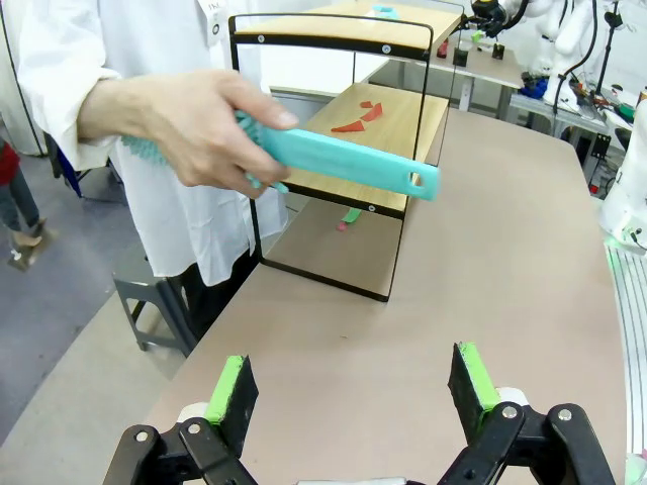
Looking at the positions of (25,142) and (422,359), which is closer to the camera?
(422,359)

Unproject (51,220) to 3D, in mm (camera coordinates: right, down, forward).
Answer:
(-1803, -184, 1914)

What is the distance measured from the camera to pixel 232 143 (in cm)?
25.4

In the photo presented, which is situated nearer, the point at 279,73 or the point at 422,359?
the point at 422,359

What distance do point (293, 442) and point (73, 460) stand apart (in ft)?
4.267

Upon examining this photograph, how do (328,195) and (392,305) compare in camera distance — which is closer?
(328,195)

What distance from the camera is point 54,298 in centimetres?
149.1

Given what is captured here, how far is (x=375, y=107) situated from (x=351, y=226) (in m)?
0.215

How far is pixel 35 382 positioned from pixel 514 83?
2.778 metres

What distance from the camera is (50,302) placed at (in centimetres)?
147.0

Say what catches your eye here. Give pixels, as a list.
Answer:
- teal duster (344,164)

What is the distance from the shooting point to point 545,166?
81.5cm

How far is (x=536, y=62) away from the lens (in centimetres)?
213.2

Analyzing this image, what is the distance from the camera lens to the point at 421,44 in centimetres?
27.5

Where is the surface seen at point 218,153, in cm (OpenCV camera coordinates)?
(-8.1, -7.1, 26.0)

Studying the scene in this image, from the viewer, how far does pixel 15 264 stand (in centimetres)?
165.0

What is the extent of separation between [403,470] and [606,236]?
2.933 ft

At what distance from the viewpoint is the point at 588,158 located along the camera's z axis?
174.1 centimetres
